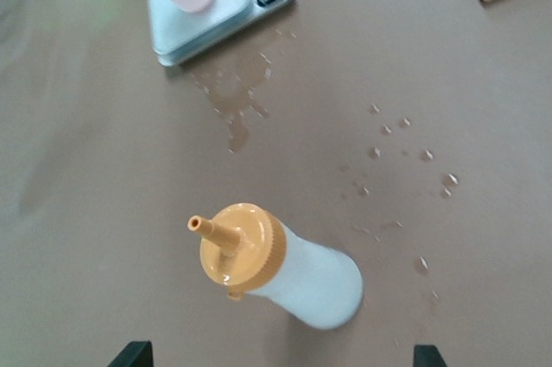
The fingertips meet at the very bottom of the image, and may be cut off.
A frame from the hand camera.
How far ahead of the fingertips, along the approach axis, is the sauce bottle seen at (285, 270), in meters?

Roughly 0.117 m ahead of the tips.

